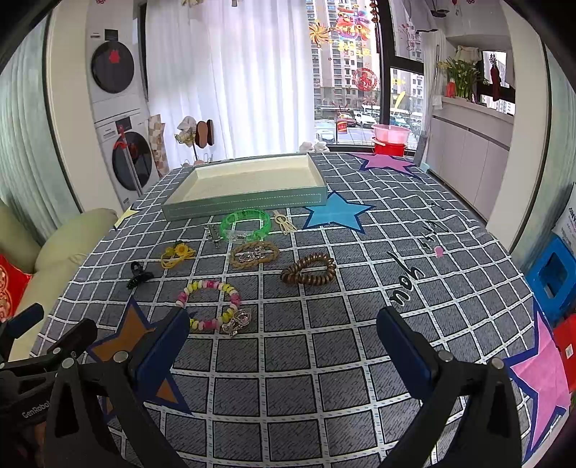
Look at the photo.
> depth of the point at (271, 296)
223 millimetres
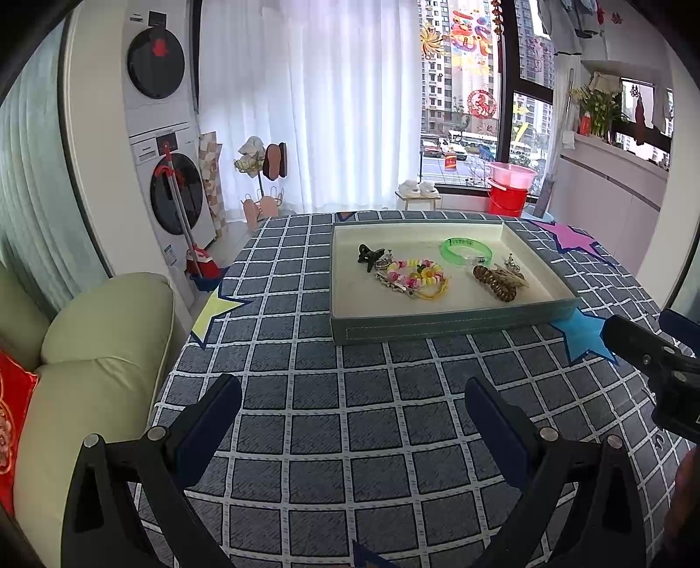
> depth of the point at (289, 146)
1624 millimetres
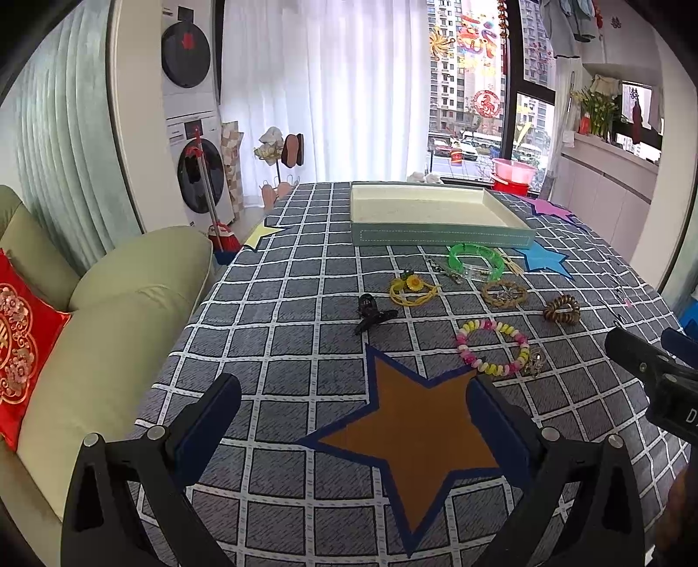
> depth of the point at (378, 238)
352 millimetres
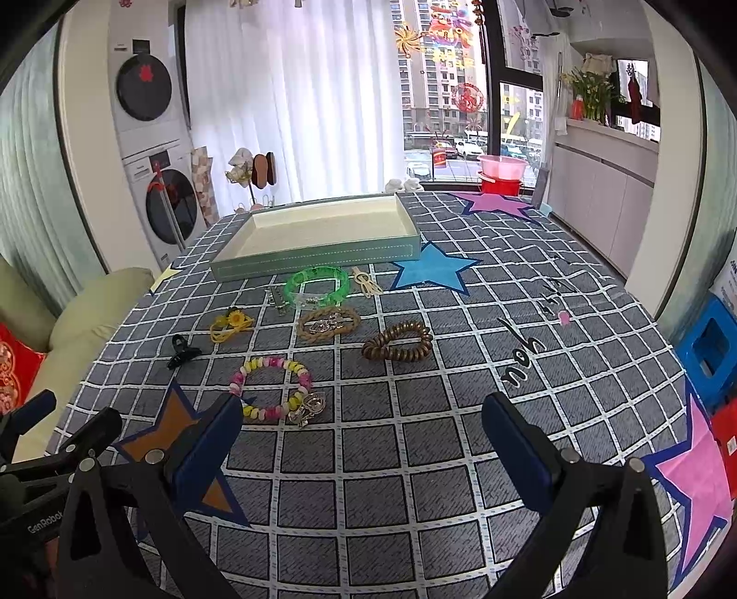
> depth of the point at (316, 423)
194 millimetres
